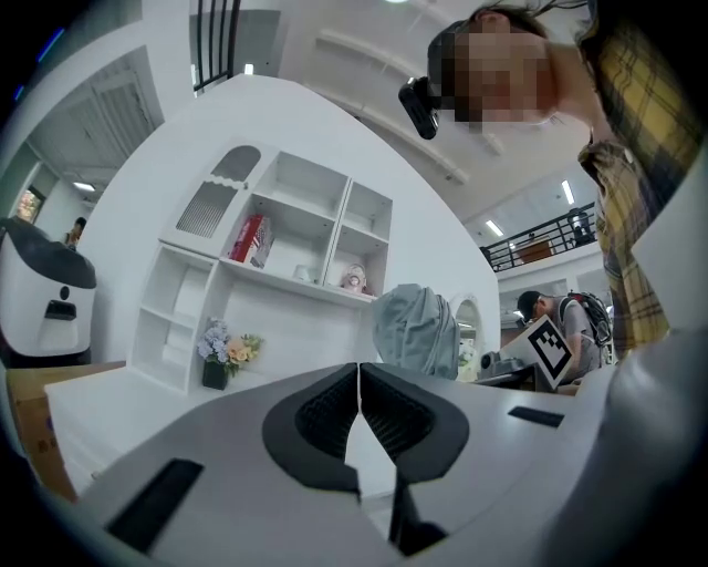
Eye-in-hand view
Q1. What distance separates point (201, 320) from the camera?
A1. 0.451 m

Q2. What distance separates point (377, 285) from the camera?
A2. 0.809 m

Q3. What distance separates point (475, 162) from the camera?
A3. 3.941 m

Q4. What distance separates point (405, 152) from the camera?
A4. 4.253 m

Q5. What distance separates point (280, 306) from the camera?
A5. 0.778 m

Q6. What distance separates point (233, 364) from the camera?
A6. 0.499 m

